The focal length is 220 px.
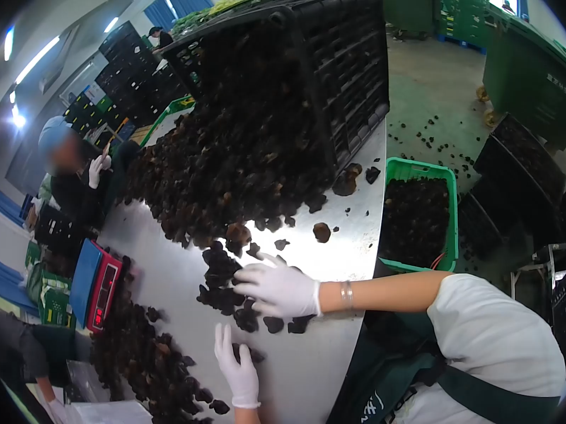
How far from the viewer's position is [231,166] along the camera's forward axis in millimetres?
504

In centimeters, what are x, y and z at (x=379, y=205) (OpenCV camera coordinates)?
(20.2, -1.5, 42.6)

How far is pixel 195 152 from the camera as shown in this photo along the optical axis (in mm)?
527

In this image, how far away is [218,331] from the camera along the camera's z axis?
14.66 inches

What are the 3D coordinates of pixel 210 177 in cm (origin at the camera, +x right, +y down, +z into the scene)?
(-17.4, -8.2, 49.9)

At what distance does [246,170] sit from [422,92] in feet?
7.17

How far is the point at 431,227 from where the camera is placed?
909 mm

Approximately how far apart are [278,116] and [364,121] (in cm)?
20.5

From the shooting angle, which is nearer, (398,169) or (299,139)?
(299,139)

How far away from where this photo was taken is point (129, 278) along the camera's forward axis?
1.846ft

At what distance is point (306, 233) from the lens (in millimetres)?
449

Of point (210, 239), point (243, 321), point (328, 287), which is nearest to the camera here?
point (328, 287)

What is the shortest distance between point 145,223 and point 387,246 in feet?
3.61

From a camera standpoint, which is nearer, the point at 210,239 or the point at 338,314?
the point at 338,314

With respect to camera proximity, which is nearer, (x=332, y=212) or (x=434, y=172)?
(x=332, y=212)

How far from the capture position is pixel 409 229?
3.183 feet

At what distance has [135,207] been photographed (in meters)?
0.72

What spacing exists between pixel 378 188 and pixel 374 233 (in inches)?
4.22

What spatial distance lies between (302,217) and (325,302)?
207 mm

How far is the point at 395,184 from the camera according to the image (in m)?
1.10

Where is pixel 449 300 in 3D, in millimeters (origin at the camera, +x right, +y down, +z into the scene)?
(224, 118, 210)

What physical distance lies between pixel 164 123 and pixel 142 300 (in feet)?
2.93

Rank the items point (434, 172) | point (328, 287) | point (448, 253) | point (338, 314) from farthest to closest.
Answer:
point (434, 172)
point (448, 253)
point (338, 314)
point (328, 287)
